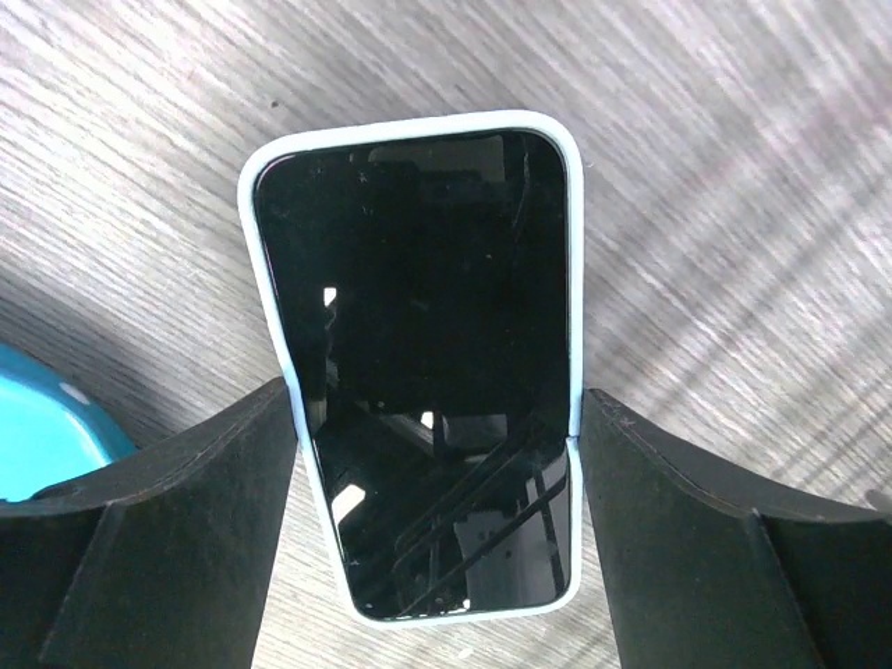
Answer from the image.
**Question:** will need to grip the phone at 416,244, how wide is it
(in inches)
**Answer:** 2.9 in.

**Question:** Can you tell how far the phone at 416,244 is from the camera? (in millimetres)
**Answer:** 125 mm.

